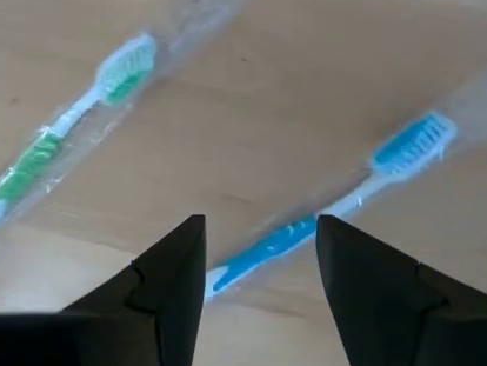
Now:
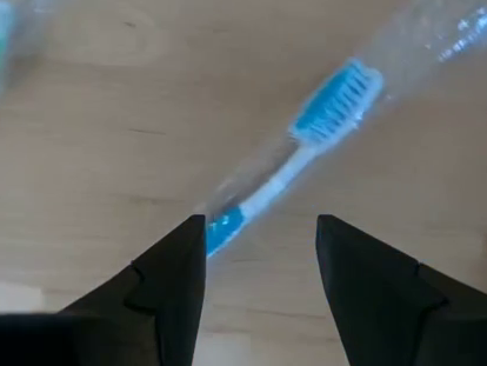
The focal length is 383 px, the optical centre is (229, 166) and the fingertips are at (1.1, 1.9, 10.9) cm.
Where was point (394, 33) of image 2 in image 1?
[474, 92]
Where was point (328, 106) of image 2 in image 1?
[404, 147]
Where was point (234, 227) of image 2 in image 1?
[309, 231]
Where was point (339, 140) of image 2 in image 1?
[410, 175]
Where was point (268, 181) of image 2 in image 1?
[341, 200]
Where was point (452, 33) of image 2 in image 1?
out of view
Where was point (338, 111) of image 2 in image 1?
[412, 151]
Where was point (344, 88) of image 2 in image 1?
[421, 134]
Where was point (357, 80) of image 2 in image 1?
[433, 129]
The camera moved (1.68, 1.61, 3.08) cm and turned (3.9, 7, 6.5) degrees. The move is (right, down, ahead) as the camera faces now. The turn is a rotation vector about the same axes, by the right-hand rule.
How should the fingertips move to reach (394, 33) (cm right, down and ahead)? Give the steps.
Same point in image 1: (474, 92)
Lens distortion: small
Without the rotation = (474, 92) rotated by (-3.9, -7, -6.5) degrees = (403, 100)
Disparity in y = 100 − 33 = 67 px
Pixels from centre = 100 − 166 = -66 px
Depth = (focal length × move down − pixels from centre × move ahead) ÷ disparity = (383 × 1.61 − (-66) × 3.08) ÷ 67 = (616.63 − (-203.28)) ÷ 67 = 819.91 ÷ 67 = 12.2 cm
Right of the camera = (x − centre x) × depth ÷ focal length = (394 − 229) × 12.2 ÷ 383 = 5.3 cm
Down from the camera = (y − centre y) × depth ÷ focal length = (33 − 166) × 12.2 ÷ 383 = -4.2 cm
From the fingertips = (right, down, depth) − fingertips = (5.3, -4.2, 12.2) − (1.1, 1.9, 10.9) = (4.2, -6.1, 1.3) cm
Between the fingers? no
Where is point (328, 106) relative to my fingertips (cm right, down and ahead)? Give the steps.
Same point in image 1: (404, 147)
Lens distortion: small
Without the rotation = (404, 147) rotated by (-3.9, -7, -6.5) degrees = (348, 157)
Disparity in y = 157 − 106 = 51 px
Pixels from centre = 157 − 166 = -9 px
Depth = (focal length × move down − pixels from centre × move ahead) ÷ disparity = (383 × 1.61 − (-9) × 3.08) ÷ 51 = (616.63 − (-27.72)) ÷ 51 = 644.35 ÷ 51 = 12.6 cm
Right of the camera = (x − centre x) × depth ÷ focal length = (328 − 229) × 12.6 ÷ 383 = 3.3 cm
Down from the camera = (y − centre y) × depth ÷ focal length = (106 − 166) × 12.6 ÷ 383 = -2.0 cm
From the fingertips = (right, down, depth) − fingertips = (3.3, -2.0, 12.6) − (1.1, 1.9, 10.9) = (2.2, -3.9, 1.7) cm
Between the fingers? no
